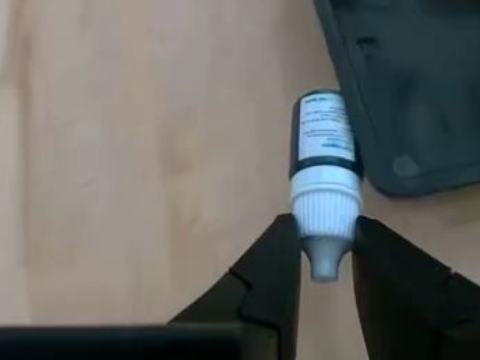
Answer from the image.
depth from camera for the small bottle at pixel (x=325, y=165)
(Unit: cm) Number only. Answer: 11.3
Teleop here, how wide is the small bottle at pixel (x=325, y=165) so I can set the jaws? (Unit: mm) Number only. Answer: 17
